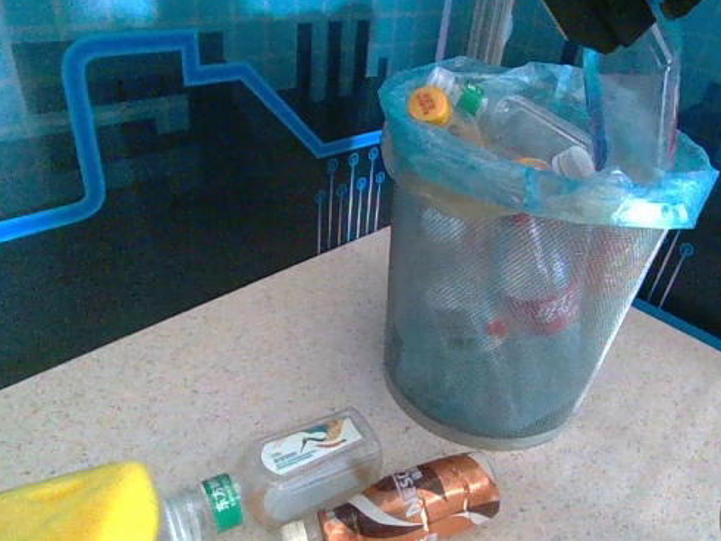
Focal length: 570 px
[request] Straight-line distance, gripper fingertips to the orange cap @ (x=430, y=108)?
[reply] 35.7 centimeters
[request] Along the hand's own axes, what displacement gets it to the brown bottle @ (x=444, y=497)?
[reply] Right: 0.6 centimeters / down: 25.7 centimeters / forward: 23.8 centimeters
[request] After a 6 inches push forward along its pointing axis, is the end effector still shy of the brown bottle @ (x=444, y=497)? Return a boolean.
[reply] True
